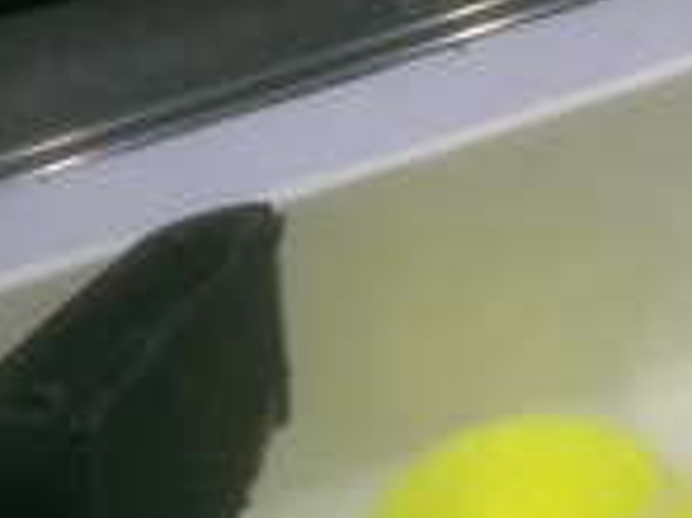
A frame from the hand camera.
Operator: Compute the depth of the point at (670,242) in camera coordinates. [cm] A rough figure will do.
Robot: About 19 cm.
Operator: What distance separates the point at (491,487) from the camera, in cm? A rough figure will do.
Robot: About 16 cm.
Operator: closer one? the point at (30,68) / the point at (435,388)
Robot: The point at (435,388).
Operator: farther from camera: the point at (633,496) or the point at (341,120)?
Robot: The point at (341,120).
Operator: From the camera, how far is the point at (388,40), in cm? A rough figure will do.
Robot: About 125 cm.
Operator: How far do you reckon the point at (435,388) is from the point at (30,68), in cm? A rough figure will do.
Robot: About 128 cm.
